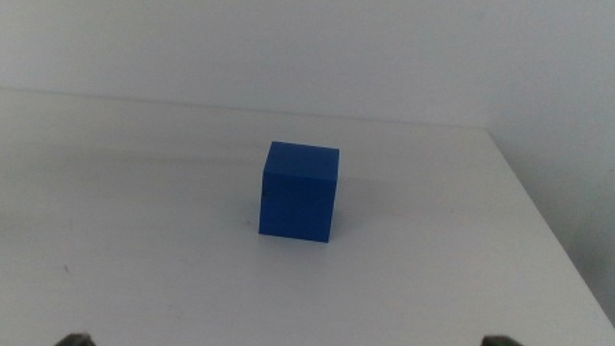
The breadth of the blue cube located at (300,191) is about 5.1 cm.
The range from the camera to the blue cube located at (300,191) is 42.1 cm.
